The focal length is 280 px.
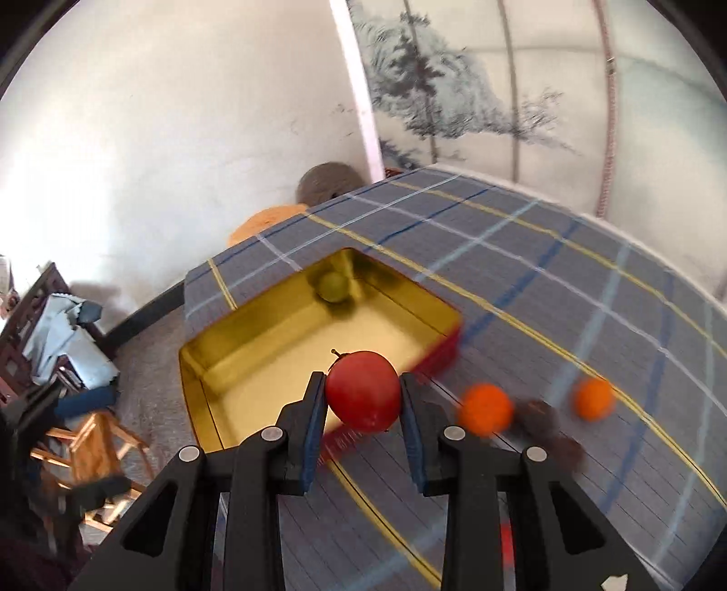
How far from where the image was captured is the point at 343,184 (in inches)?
65.30

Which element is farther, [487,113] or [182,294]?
[182,294]

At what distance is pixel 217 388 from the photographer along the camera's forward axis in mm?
270

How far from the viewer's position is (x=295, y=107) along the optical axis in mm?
1312

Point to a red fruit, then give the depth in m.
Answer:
(364, 391), 0.099 m

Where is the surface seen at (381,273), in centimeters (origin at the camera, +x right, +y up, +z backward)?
(2.2, 3.8, -30.2)

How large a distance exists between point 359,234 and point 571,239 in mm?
354

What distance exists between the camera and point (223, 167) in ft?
4.308

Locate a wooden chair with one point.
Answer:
(91, 455)

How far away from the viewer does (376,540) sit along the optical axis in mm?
145

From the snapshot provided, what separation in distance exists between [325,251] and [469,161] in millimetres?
1106

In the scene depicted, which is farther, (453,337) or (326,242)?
(326,242)

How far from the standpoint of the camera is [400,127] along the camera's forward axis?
1373 millimetres

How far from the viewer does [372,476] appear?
0.184 m

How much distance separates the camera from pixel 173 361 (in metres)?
1.238

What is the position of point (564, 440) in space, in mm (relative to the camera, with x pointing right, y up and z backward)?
(148, -97, -147)

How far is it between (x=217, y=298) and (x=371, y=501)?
1.174 ft

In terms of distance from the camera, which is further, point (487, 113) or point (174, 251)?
point (174, 251)

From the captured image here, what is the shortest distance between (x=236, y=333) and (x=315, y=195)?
1.509m
